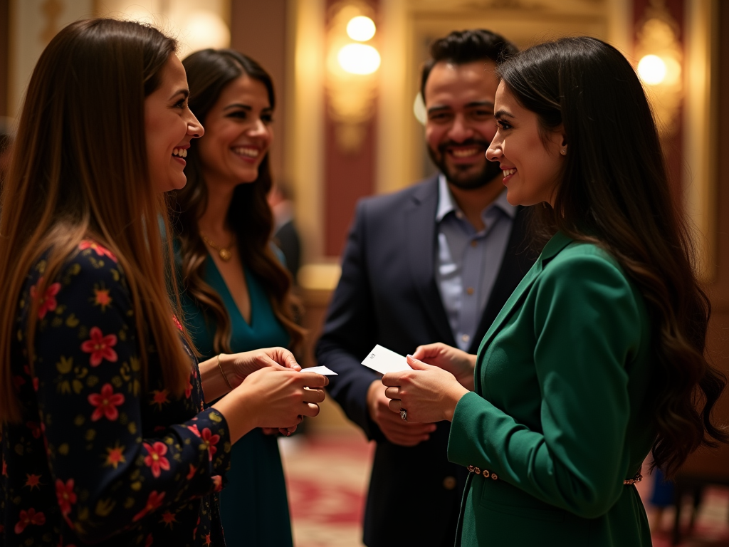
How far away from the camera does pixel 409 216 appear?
2395 millimetres

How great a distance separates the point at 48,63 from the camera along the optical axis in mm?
1288

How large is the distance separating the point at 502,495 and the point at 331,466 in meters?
4.22

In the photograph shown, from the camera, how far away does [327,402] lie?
21.5 ft

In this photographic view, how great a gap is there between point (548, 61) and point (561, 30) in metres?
5.40

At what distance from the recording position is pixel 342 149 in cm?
656

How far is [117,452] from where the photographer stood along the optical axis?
3.72 feet

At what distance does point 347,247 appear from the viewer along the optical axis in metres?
2.47

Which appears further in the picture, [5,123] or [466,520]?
[5,123]

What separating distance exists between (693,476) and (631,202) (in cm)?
320

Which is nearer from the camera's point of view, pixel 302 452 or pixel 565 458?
pixel 565 458

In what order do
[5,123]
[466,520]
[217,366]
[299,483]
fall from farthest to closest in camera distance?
[5,123] → [299,483] → [217,366] → [466,520]

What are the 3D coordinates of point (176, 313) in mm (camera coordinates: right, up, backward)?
(-396, -83, -1578)

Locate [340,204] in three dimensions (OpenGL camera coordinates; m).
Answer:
(-0.21, 0.61, -6.59)

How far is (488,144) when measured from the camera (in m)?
2.31

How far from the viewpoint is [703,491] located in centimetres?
476

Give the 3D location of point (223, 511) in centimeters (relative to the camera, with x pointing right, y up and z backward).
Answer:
(-37, -63, -197)

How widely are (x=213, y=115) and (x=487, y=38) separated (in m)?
0.88

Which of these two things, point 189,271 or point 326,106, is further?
point 326,106

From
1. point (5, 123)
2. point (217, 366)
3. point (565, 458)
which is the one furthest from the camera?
point (5, 123)

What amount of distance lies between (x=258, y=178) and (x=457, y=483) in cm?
113

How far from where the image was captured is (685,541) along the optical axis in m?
4.15

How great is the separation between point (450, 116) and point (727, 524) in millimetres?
3467
